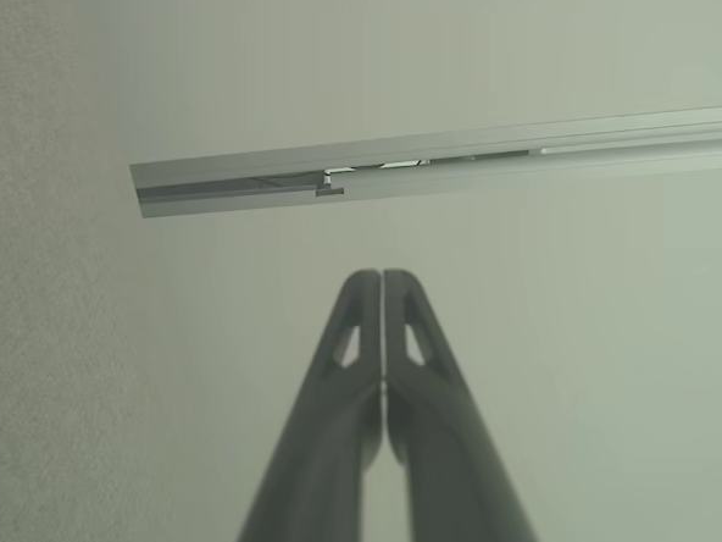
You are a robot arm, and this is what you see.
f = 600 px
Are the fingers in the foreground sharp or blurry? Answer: Rather blurry, especially nearer the camera.
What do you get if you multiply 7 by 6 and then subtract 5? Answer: 37
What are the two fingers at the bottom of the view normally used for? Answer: They are normally used to grip and hold objects.
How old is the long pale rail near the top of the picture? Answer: The photo doesn't show how old the rail is, so I can't tell.
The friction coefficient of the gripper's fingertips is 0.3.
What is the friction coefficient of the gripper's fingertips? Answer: 0.3
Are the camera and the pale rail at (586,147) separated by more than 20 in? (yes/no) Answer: Yes.
